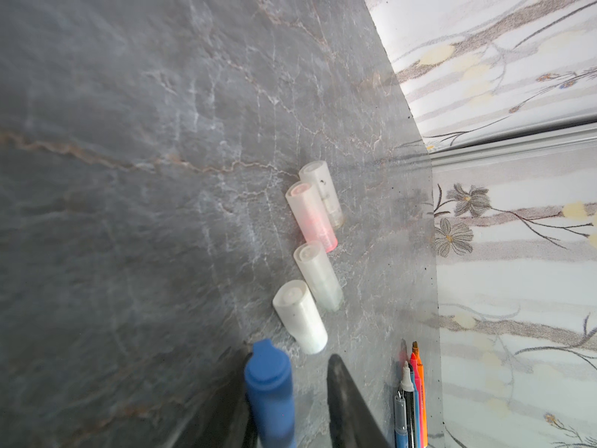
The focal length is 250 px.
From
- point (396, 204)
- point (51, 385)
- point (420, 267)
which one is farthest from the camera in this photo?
point (420, 267)

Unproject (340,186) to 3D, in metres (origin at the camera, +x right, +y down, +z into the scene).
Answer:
(0.029, -0.025, 0.177)

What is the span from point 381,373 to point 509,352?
0.601 meters

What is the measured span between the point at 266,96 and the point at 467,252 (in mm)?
741

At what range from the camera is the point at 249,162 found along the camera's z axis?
0.102 m

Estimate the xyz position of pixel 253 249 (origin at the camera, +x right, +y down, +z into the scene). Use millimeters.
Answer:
(-18, 10, 101)

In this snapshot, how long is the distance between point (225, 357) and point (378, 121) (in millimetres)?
251

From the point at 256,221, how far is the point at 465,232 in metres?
0.744

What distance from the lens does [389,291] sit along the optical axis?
0.268 m

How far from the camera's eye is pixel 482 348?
0.648 metres

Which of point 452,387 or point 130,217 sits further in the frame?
point 452,387

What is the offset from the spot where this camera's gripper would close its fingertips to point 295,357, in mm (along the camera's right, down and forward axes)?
(2, 11, 27)

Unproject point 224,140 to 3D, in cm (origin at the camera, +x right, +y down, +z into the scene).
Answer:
(-2.7, -2.9, 9.1)

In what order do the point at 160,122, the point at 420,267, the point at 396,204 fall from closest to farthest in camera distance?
1. the point at 160,122
2. the point at 396,204
3. the point at 420,267

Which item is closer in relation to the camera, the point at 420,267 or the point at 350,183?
the point at 350,183

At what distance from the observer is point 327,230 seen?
127 mm

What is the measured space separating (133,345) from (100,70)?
65mm

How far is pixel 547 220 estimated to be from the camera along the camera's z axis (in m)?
0.601

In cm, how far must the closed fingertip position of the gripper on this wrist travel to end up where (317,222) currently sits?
5.9

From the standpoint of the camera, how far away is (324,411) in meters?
0.141

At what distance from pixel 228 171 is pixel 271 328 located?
0.064 m

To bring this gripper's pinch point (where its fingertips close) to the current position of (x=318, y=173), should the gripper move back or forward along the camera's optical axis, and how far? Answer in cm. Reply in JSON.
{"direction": "forward", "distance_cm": 3.0}

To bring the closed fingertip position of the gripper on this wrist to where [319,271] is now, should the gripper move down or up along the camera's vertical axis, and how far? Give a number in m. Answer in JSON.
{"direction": "up", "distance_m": 0.028}

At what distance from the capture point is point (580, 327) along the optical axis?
561 mm

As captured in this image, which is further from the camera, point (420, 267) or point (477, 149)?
point (477, 149)

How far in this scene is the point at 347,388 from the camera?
76 millimetres

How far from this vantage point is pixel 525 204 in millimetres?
624
